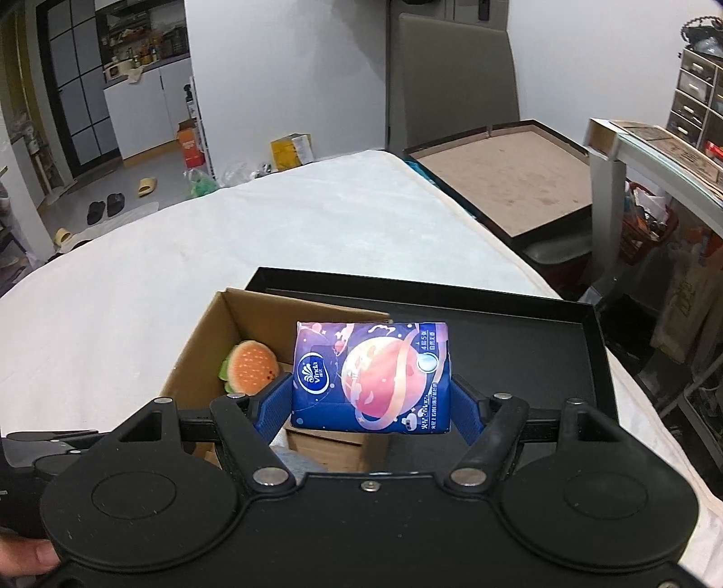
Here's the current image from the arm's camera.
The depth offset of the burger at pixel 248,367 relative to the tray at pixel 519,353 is -56 mm.
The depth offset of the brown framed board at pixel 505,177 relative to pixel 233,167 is -754 mm.
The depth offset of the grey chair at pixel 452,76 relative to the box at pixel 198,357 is 433 mm.
